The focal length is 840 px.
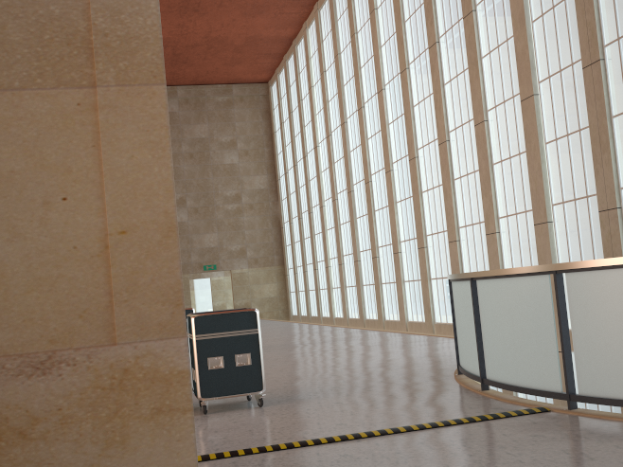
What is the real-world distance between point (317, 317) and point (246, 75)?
1890 centimetres

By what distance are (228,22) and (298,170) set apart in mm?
11079

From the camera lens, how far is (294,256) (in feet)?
190

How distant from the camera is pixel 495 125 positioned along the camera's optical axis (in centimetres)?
2542

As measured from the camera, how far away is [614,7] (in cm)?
1883

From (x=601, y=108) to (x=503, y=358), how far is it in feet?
33.5

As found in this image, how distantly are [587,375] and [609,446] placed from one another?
1860mm

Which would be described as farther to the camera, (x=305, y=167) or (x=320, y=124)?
(x=305, y=167)

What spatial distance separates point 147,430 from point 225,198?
5503cm

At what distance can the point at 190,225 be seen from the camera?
60634 millimetres

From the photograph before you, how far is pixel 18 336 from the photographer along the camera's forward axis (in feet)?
21.5

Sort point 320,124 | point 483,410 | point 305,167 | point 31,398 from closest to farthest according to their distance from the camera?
point 31,398
point 483,410
point 320,124
point 305,167

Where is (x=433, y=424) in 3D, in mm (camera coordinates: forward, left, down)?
(9739, -1425, 2238)

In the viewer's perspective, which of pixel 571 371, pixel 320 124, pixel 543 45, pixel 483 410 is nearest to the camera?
pixel 571 371

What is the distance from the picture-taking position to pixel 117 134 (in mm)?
6812

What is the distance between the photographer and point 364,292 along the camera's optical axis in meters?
41.4

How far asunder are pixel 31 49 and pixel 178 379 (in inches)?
113

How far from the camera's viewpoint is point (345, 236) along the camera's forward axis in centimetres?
4437

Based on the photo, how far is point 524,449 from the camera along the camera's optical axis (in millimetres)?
8041

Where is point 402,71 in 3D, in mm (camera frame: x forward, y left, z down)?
(32944, -3609, -6384)

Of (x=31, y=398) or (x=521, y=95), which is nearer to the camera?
(x=31, y=398)

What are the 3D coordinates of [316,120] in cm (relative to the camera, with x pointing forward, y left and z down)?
(4859, -32, -653)
